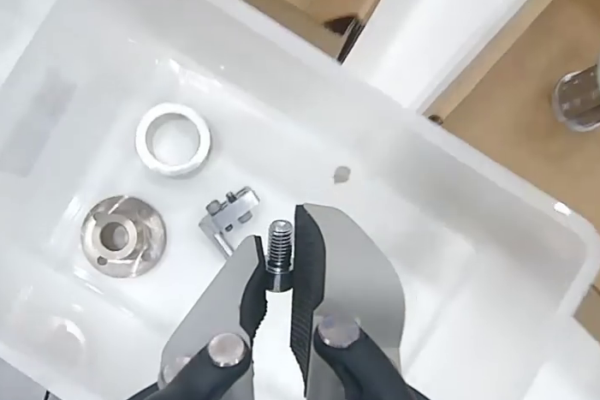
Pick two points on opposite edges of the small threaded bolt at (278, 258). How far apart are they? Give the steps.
Actual span ~ 2.0 cm
Edges: (276, 291), (281, 220)
Span in the image = sqrt((281 - 276)**2 + (291 - 220)**2) = 71 px
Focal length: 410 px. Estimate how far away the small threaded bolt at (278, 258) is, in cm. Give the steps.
Distance = focal length * actual span / span in the image = 410 * 2.0 / 71 = 11.5 cm
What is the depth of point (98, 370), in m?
0.28
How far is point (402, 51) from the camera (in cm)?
29.5
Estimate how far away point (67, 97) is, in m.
0.23
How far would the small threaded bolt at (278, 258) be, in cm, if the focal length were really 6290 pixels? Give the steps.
Distance = focal length * actual span / span in the image = 6290 * 2.0 / 71 = 177.2 cm
